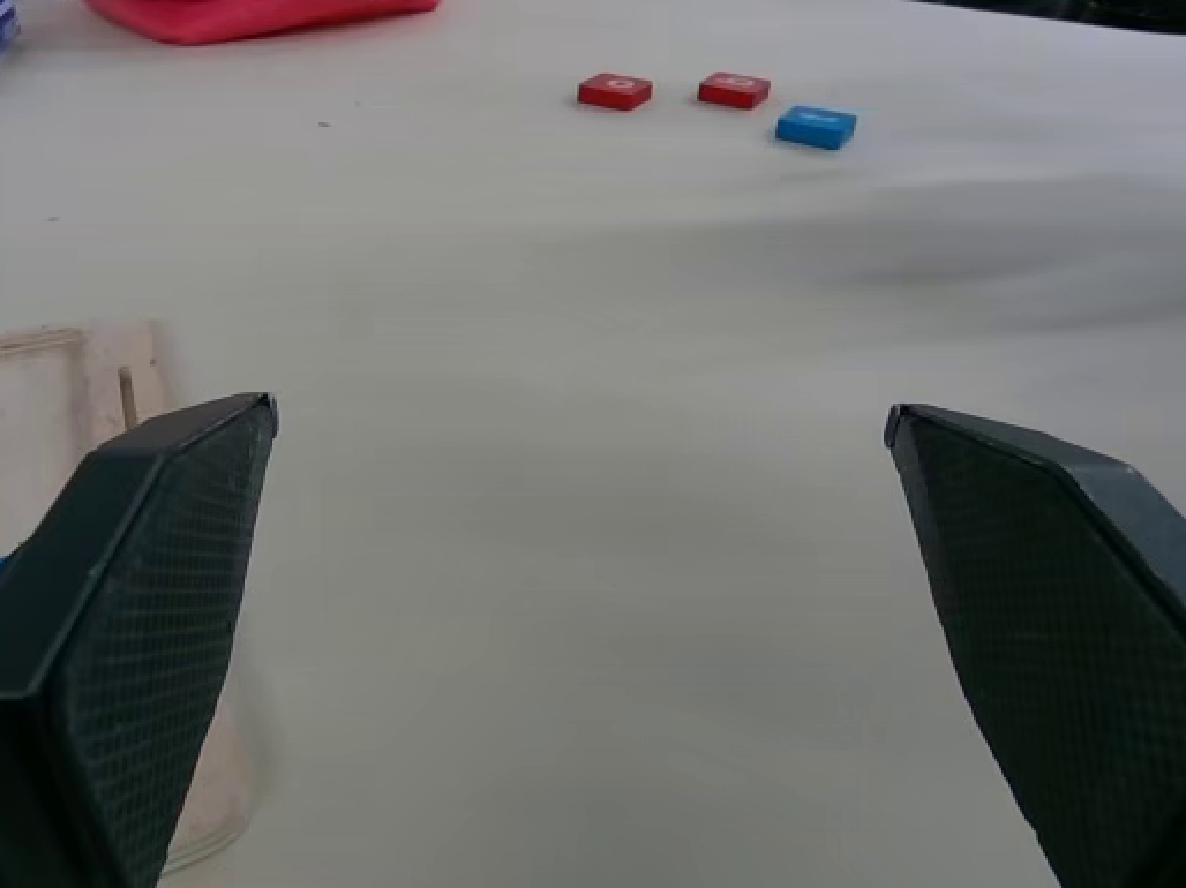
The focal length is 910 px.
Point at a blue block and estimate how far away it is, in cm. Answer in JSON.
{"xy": [811, 128], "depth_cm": 41.4}
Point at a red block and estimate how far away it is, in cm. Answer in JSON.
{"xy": [617, 93], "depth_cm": 46.7}
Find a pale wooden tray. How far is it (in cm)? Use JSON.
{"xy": [5, 411], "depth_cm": 22.8}
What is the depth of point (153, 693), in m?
0.069
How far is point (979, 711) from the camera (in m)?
0.084
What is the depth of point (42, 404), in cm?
23.1
